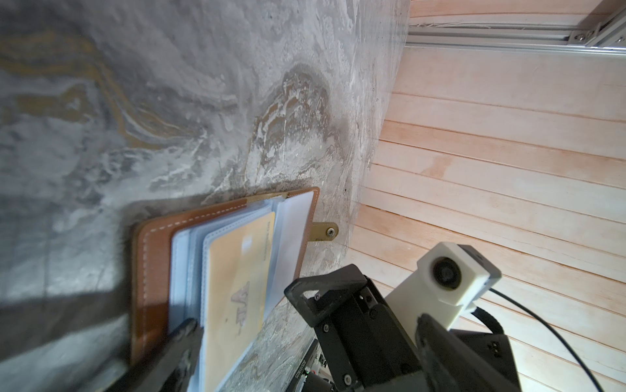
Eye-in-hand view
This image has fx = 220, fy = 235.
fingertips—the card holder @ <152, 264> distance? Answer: 2.5 inches in a straight line.
